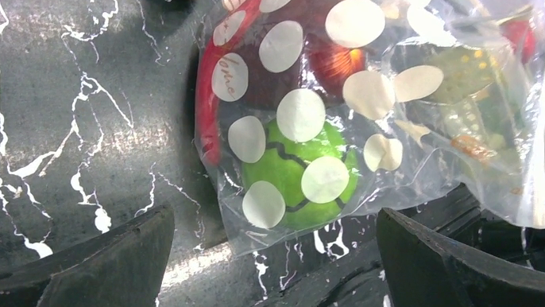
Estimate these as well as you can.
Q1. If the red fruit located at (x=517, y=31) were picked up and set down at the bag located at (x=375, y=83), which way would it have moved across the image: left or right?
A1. left

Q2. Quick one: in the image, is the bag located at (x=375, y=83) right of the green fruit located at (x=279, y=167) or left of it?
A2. right

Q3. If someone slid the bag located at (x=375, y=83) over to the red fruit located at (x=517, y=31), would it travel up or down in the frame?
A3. up

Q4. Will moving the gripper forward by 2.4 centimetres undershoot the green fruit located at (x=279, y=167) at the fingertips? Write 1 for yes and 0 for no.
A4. 1

